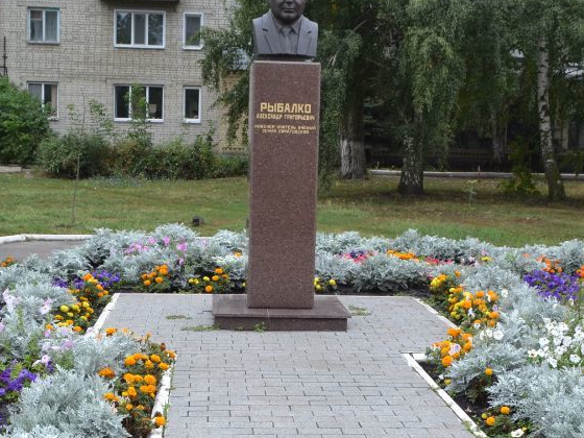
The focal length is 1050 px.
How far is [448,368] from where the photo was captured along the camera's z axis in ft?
23.3

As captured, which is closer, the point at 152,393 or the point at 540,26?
the point at 152,393

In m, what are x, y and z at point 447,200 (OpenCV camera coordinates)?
(3.88, -0.45, 26.00)

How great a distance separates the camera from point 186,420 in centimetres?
613

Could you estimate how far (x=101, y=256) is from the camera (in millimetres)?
11901

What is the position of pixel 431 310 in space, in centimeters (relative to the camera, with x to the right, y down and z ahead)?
(137, 90, 1022)

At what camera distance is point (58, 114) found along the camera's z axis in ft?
129

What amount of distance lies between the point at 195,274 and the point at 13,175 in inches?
766

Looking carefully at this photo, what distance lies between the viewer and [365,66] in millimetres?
24939

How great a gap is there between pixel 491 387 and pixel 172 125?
112 ft

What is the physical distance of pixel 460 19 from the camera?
2116 cm

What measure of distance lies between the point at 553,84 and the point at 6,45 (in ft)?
70.1

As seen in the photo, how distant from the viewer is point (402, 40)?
23.6 meters

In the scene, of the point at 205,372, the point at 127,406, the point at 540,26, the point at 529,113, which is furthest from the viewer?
the point at 529,113

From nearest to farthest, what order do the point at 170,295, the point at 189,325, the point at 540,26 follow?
the point at 189,325, the point at 170,295, the point at 540,26

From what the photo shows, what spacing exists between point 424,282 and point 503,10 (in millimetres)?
12162

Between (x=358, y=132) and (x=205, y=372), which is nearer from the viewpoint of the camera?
(x=205, y=372)

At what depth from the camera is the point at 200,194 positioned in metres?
26.3

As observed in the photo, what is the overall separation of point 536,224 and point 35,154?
18.3 metres

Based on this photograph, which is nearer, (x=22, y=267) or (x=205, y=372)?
(x=205, y=372)

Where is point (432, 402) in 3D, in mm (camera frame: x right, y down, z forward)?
(906, 1182, 6709)

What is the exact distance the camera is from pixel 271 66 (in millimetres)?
9098

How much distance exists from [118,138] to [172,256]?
21603mm
